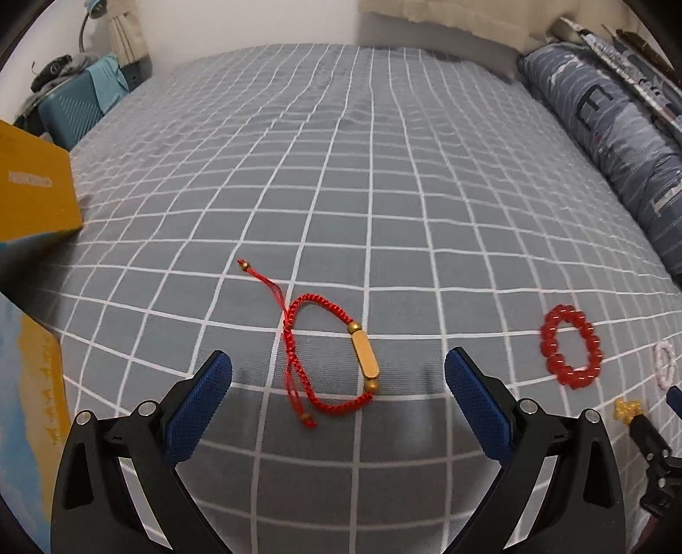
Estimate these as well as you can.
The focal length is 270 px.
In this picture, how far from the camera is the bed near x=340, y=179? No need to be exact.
About 26cm.

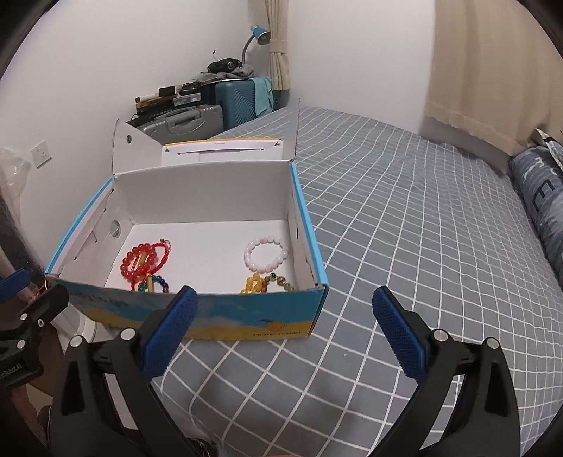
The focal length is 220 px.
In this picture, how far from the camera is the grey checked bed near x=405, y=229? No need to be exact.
About 42cm.

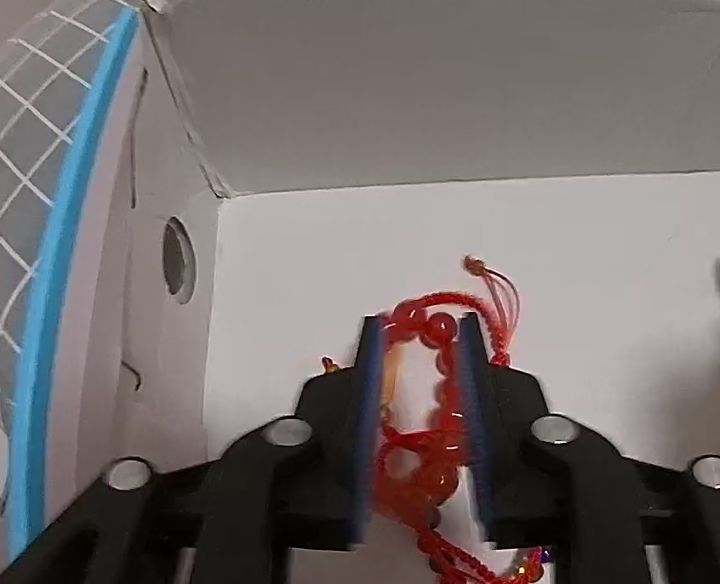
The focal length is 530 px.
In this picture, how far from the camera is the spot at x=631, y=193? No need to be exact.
About 25cm.

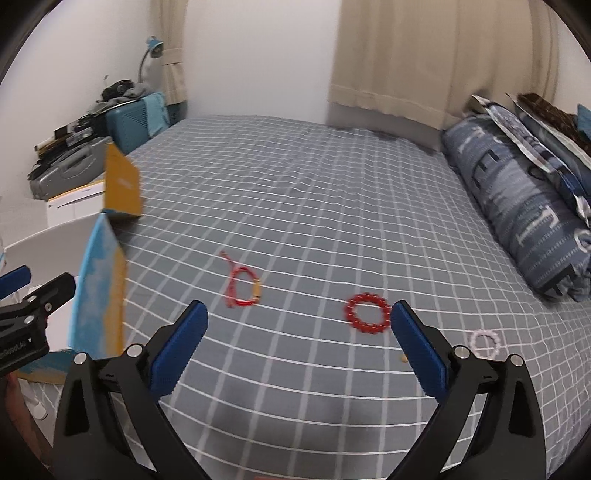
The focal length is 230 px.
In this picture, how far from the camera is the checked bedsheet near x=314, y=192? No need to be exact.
About 61cm.

